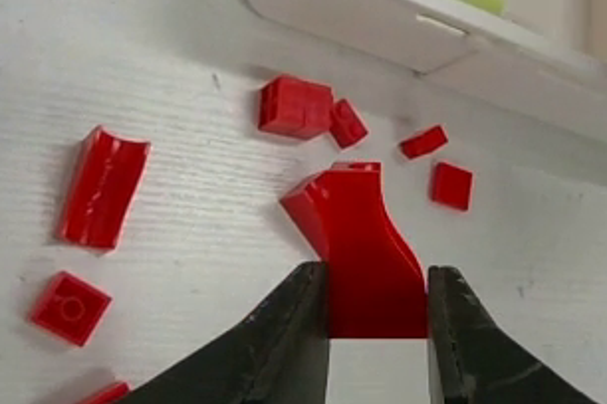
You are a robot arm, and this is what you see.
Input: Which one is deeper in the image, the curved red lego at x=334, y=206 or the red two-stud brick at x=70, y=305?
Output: the red two-stud brick
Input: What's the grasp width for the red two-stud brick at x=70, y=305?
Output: about 1.7 centimetres
